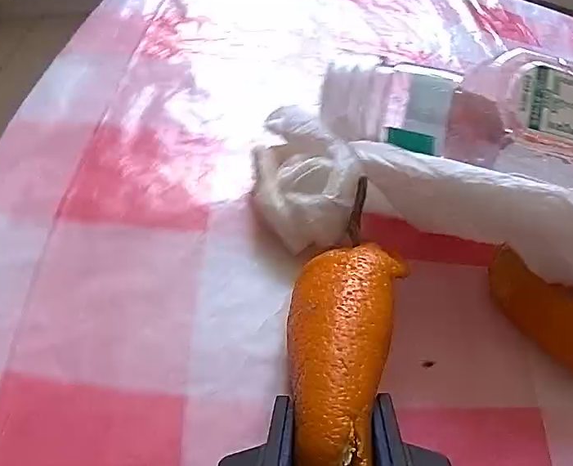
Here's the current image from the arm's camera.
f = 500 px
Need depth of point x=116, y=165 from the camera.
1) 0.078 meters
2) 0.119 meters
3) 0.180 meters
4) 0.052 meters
3) 0.180 meters
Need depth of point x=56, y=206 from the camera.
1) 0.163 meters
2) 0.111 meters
1) 0.163 meters
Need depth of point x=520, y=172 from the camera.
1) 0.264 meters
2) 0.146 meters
2) 0.146 meters
